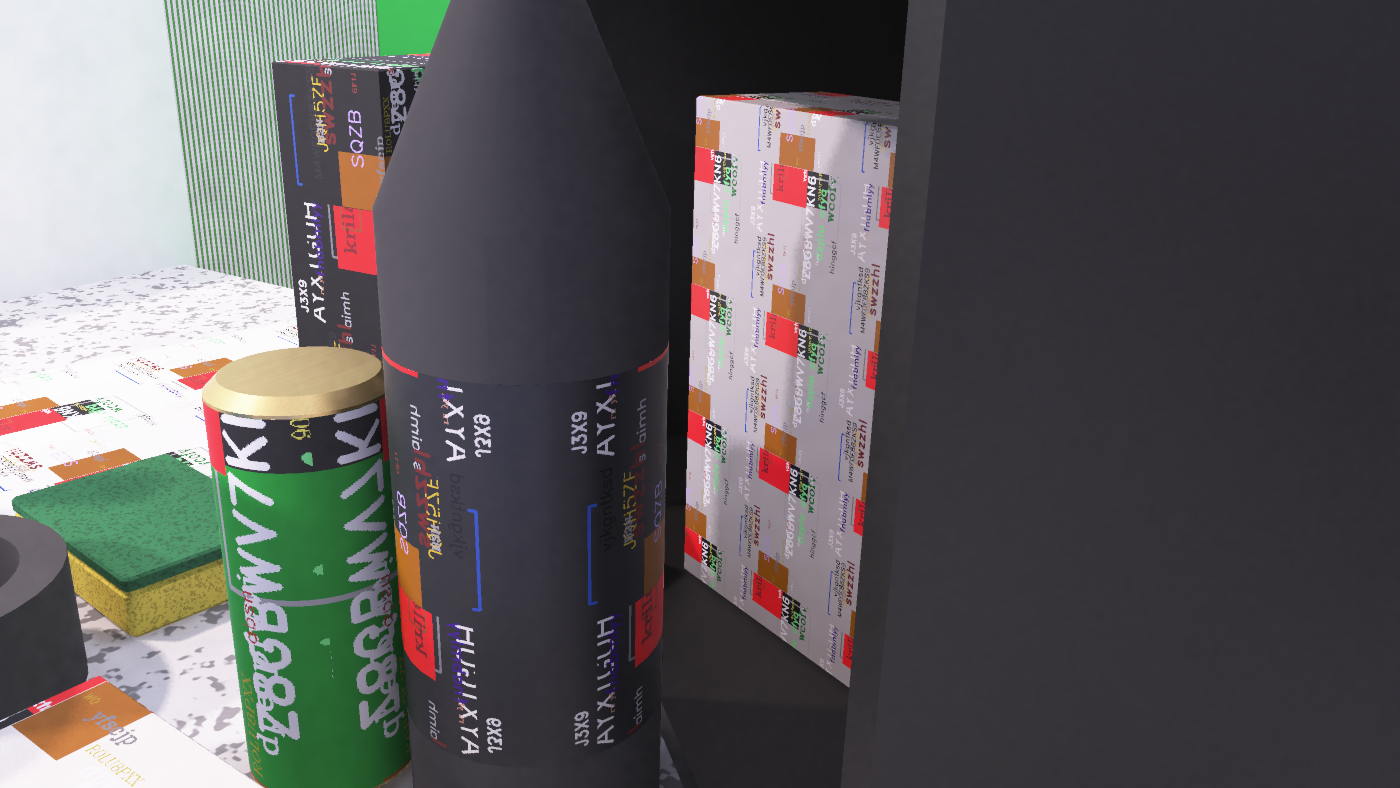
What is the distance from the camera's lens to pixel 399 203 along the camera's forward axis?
0.266 metres

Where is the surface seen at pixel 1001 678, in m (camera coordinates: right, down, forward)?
(0.058, 0.054, 0.214)

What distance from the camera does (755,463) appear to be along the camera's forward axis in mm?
413

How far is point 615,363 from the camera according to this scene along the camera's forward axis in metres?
0.277

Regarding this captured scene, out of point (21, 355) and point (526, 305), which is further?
point (21, 355)

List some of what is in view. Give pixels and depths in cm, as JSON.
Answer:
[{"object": "sponge", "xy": [138, 540], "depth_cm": 45.0}]

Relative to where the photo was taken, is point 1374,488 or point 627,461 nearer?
point 1374,488

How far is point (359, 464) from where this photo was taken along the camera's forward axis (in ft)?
1.029

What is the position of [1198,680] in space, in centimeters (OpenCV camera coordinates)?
(10.2, 5.9, 23.0)

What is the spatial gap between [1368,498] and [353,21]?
3.667 m

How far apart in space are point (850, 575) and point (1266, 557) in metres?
0.170

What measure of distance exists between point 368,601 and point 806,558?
15.1 cm

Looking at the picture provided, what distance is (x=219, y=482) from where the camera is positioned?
0.314 m

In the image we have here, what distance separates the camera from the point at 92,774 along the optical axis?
10.01 inches

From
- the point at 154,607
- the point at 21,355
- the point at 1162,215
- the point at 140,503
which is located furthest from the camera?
the point at 21,355

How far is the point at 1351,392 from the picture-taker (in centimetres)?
21.6

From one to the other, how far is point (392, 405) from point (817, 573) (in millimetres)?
171

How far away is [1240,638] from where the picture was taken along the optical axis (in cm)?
23.0
